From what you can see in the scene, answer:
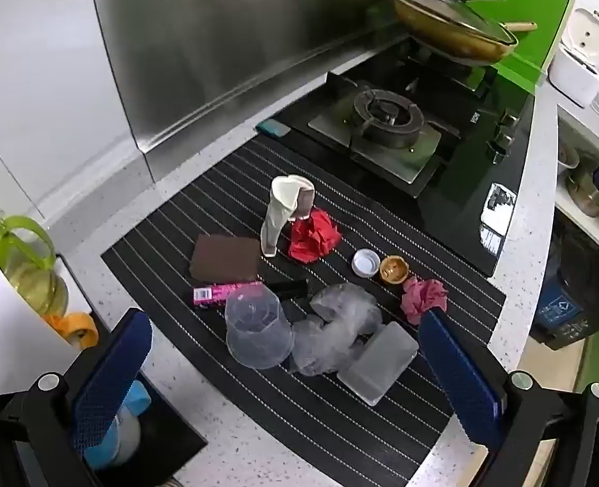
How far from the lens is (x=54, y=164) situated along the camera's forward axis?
27.8cm

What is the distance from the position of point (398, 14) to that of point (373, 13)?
6.9 cm

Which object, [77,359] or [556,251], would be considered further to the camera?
[556,251]

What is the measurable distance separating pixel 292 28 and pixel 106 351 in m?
0.548

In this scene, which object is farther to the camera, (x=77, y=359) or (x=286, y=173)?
(x=286, y=173)

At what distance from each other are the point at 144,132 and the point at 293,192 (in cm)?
22.1

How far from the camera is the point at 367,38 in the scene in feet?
2.116

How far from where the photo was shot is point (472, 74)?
2.194 feet

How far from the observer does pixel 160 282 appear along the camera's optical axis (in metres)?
0.345

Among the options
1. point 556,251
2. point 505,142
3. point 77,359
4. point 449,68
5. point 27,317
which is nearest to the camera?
point 77,359

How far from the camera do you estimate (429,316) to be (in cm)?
10.3

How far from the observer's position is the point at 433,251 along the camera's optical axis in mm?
393

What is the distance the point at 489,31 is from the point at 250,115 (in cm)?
57.3

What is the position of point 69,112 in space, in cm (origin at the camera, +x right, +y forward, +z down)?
(-24.5, 25.8, -13.6)

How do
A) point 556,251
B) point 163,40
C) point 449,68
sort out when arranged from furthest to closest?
1. point 556,251
2. point 449,68
3. point 163,40

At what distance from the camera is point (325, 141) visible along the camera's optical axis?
470mm

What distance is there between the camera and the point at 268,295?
266mm

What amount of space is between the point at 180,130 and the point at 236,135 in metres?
0.107

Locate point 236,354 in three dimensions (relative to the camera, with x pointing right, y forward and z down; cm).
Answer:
(-5.7, 28.4, 10.4)

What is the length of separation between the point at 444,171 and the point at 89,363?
50.8 centimetres

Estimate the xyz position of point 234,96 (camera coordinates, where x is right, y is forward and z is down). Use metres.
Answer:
(-0.098, 0.448, -0.223)

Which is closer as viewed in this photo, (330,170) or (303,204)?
(303,204)

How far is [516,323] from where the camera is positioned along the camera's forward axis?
34.5cm
